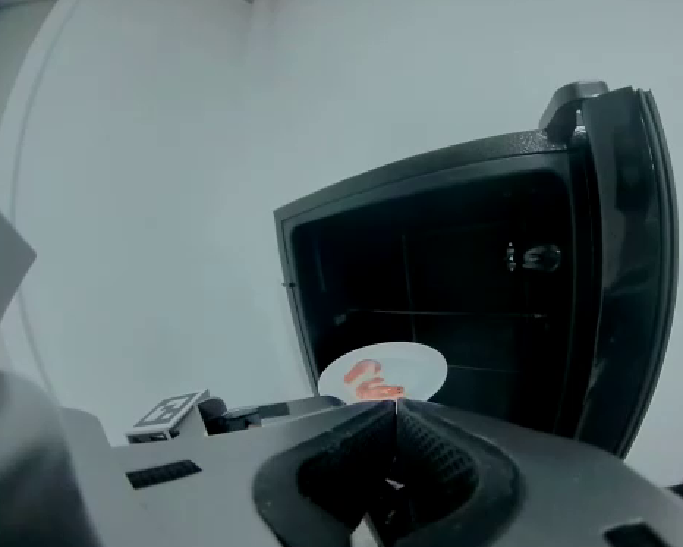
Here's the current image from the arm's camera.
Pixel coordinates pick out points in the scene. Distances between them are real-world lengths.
straight-line distance point x=251, y=415 to point x=314, y=360 = 17 cm
point x=314, y=360 or point x=405, y=169 in front = point x=405, y=169
further back: point x=279, y=222 or point x=251, y=415 = point x=279, y=222
point x=405, y=169 distance from point x=465, y=151 = 6 cm
point x=295, y=242 camera depth = 33 cm
point x=515, y=169 camera range = 13 cm
point x=465, y=151 camera distance = 15 cm
